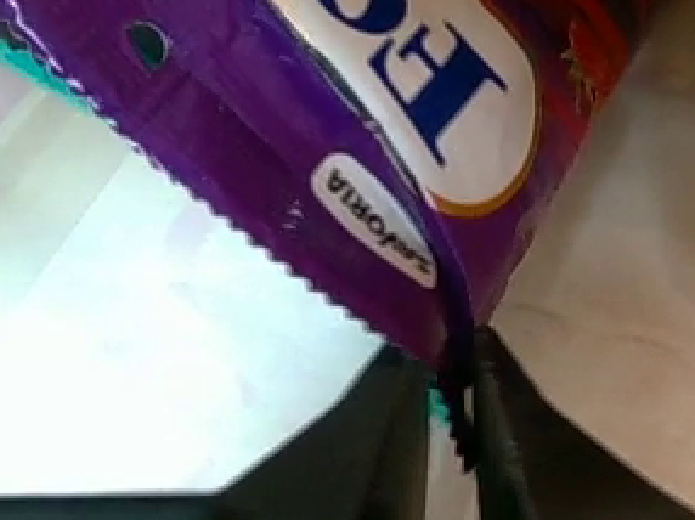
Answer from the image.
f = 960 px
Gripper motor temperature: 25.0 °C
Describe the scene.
A shiny purple packet with a serrated edge and a small hole is pinched at one corner between dark gripper fingers. It has white labels with dark lettering, and part of it is red. The background is pale, with a bit of teal showing behind the packet's edge.
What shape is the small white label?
A rounded oval
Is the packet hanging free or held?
Held by the gripper
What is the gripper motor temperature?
The gripper motor temperature is 25.0 °C.
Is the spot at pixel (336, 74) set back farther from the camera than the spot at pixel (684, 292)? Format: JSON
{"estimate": false}
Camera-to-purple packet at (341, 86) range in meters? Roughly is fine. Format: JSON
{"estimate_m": 0.12}
